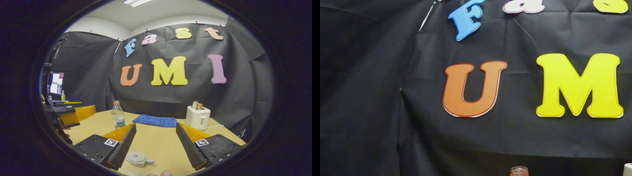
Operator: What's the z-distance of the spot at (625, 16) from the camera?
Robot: roughly 64.7 centimeters
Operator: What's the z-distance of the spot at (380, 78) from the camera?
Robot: roughly 85.3 centimeters
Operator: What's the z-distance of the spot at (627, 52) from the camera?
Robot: roughly 58.9 centimeters
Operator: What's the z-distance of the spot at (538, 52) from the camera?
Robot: roughly 75.4 centimeters
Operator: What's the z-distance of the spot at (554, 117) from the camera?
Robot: roughly 61.4 centimeters
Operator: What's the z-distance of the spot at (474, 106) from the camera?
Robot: roughly 77.5 centimeters
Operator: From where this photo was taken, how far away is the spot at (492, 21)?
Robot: roughly 97.7 centimeters
